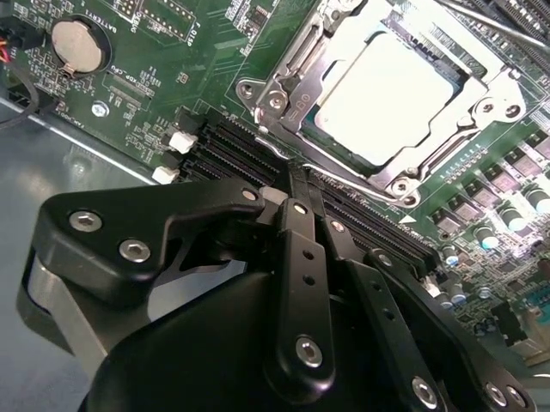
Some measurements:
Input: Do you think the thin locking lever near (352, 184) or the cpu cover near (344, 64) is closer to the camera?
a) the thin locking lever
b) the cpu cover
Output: b)
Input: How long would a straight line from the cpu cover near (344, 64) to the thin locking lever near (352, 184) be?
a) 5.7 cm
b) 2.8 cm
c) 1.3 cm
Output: a)
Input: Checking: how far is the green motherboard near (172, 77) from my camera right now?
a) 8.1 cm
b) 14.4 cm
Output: b)
